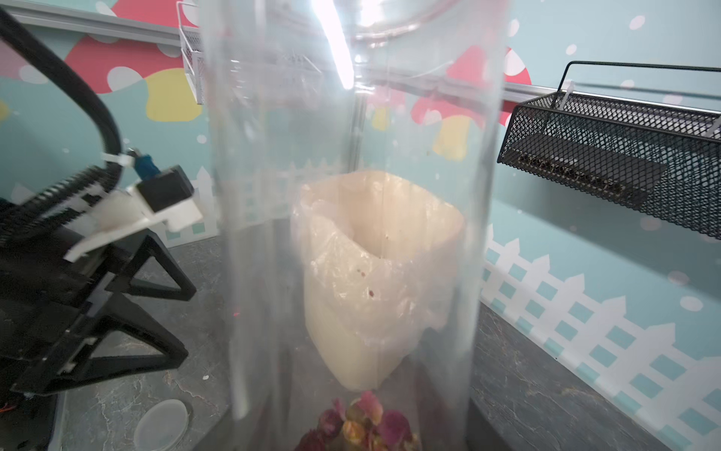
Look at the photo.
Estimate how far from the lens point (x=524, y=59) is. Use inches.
19.3 inches
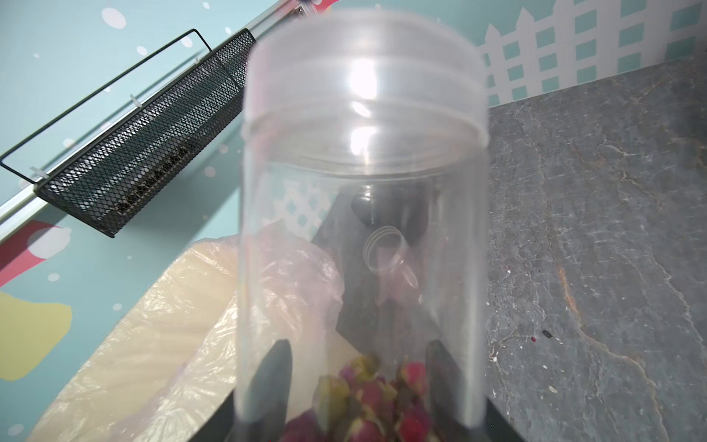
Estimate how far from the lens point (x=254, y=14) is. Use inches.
24.6 inches
